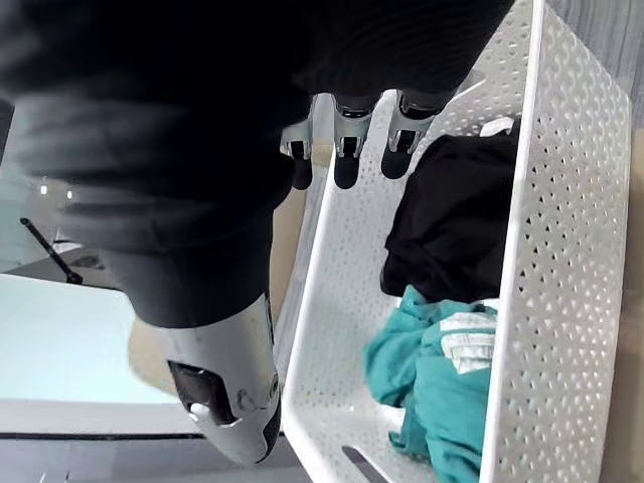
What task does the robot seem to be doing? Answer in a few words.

Handling laundry in a basket

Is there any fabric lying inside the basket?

Yes, there is fabric inside.

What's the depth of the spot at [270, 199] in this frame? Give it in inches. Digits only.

2.1

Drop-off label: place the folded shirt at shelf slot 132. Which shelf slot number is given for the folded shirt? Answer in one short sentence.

The folded shirt goes in shelf slot 132.

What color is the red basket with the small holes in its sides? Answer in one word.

White

